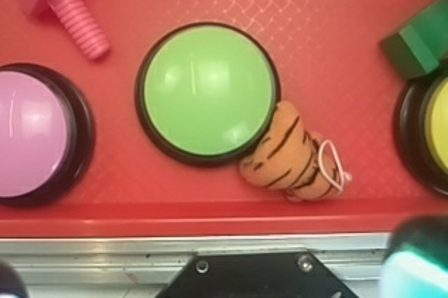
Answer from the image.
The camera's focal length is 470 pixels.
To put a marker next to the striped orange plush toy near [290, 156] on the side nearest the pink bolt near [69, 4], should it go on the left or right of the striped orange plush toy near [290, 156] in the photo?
Left
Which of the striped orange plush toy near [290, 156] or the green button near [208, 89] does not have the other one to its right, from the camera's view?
The striped orange plush toy
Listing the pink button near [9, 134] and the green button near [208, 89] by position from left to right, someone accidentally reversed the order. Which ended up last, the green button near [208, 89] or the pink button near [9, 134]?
The pink button
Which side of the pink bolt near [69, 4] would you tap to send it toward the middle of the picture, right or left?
Left
